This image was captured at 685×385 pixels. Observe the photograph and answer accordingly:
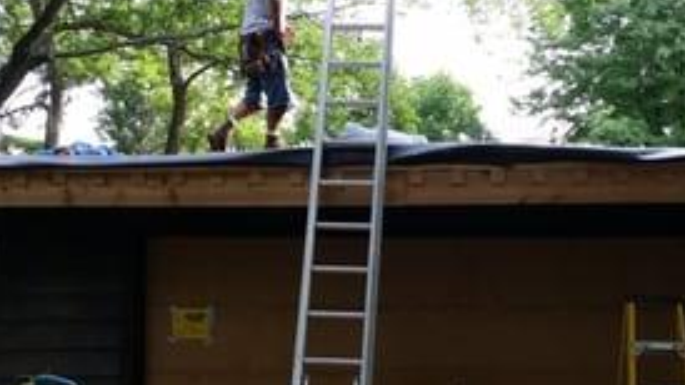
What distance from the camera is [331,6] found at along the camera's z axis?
7985 millimetres

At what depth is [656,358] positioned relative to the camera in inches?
325

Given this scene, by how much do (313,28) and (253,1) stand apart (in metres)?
9.67

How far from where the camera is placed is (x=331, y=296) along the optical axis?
342 inches

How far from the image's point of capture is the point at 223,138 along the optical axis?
357 inches

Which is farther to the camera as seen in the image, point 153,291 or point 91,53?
point 91,53

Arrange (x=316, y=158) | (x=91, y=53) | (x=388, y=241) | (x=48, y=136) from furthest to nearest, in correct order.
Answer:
1. (x=48, y=136)
2. (x=91, y=53)
3. (x=388, y=241)
4. (x=316, y=158)

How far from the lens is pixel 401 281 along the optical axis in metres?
8.69

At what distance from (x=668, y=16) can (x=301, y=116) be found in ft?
27.9

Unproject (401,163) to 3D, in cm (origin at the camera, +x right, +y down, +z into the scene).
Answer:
(35, -17, 738)

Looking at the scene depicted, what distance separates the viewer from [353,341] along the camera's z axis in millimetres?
8756

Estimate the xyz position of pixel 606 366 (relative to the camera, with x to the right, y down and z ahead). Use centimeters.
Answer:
(179, 118, 844)

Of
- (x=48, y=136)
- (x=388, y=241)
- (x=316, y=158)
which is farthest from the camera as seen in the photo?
(x=48, y=136)

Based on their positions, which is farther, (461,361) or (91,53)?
(91,53)

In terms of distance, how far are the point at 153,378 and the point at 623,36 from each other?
19.8 metres

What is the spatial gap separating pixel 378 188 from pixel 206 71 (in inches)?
608

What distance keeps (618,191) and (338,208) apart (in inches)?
71.6

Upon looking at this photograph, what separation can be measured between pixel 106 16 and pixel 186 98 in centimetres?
453

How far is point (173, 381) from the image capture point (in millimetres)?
8830

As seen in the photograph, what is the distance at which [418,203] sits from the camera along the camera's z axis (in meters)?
7.47

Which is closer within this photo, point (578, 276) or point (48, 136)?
point (578, 276)

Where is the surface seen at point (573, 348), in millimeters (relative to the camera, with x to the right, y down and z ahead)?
(1578, 1066, 8487)

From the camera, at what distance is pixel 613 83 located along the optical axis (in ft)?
86.3
